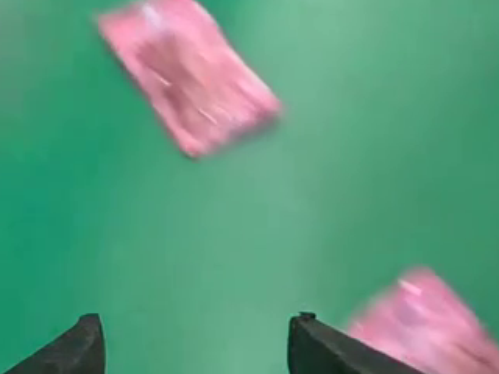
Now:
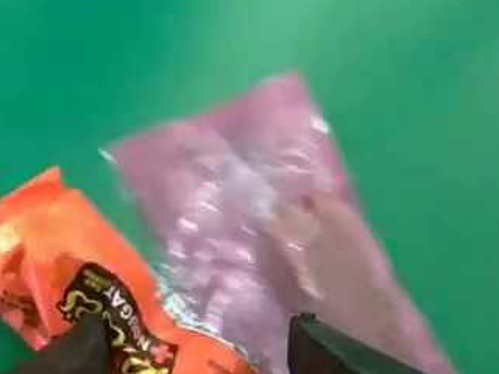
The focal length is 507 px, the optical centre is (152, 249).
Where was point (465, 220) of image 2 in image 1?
out of view
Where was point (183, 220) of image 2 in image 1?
hidden
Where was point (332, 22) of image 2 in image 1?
[435, 212]
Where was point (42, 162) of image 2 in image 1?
hidden
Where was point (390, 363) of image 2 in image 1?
on the gripper
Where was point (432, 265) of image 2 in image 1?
out of view
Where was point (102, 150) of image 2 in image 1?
hidden
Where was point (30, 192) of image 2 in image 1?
out of view
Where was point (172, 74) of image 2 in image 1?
[352, 279]
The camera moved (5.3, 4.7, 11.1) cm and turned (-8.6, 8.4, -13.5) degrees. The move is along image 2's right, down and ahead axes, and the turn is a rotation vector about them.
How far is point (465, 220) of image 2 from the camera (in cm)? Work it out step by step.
Same point in image 1: out of view, so can't triangulate
Depth by eye ≈ 16.2 cm
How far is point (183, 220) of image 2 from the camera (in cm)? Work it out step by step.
Same point in image 1: hidden, so can't triangulate
Depth by eye ≈ 13.7 cm
